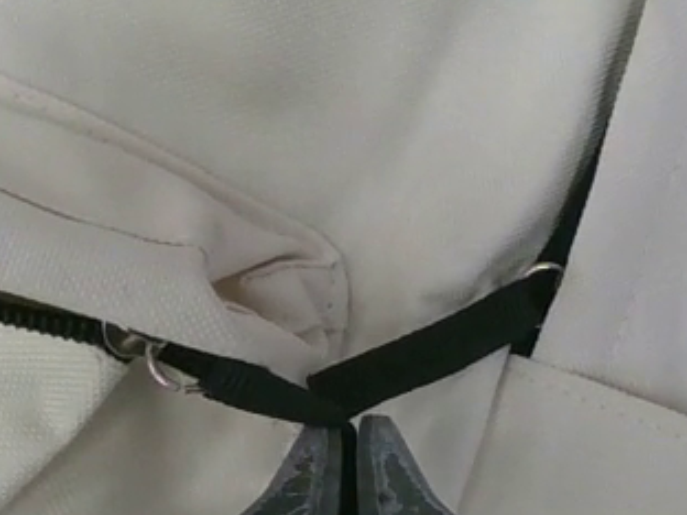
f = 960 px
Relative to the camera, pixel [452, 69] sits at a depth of 18.4 cm.
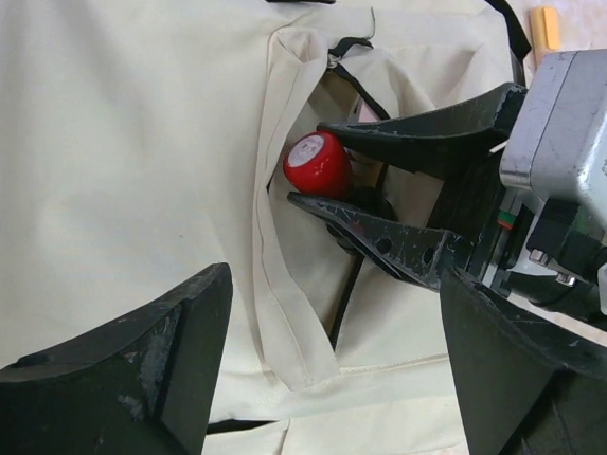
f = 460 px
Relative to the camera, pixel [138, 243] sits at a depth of 25.8 cm.
